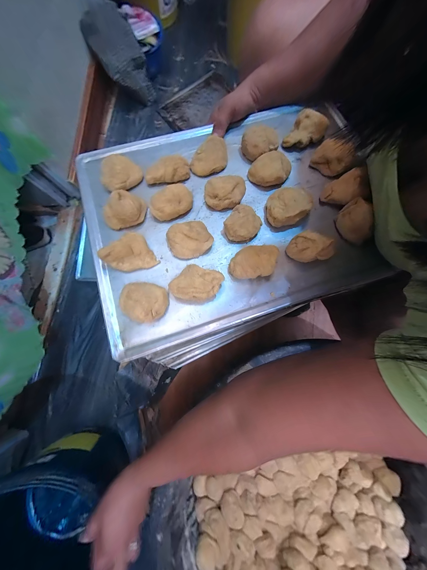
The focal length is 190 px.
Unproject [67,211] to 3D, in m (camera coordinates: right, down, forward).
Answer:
(-0.554, -0.278, 0.703)

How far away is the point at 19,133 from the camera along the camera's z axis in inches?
17.65

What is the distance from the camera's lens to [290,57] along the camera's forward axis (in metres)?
0.294

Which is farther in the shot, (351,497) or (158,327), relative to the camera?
(351,497)

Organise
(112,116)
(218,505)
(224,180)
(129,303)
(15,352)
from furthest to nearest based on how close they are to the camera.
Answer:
(112,116) → (218,505) → (15,352) → (224,180) → (129,303)

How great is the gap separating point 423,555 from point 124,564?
692 millimetres

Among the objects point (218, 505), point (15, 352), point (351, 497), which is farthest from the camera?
point (351, 497)

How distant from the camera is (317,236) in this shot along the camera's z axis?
24.2 centimetres

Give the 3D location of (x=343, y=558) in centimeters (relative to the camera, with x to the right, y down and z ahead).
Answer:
(30.4, 64.0, 43.5)

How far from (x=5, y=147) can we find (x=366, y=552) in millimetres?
1313

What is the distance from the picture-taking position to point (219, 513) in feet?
1.448

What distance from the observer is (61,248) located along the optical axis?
683mm

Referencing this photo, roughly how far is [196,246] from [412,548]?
2.904 feet

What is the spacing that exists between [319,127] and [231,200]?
18.3 cm

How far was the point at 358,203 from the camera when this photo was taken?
250mm

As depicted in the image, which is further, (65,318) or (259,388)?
(65,318)

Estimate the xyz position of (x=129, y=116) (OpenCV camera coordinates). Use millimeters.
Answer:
(-349, -701, 774)

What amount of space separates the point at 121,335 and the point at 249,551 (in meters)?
0.593

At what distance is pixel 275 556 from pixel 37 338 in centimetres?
75.8

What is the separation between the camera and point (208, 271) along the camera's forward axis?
0.232 meters

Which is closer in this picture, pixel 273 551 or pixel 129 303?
pixel 129 303

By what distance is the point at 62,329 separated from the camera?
651 mm

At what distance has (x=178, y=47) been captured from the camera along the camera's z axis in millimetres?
817
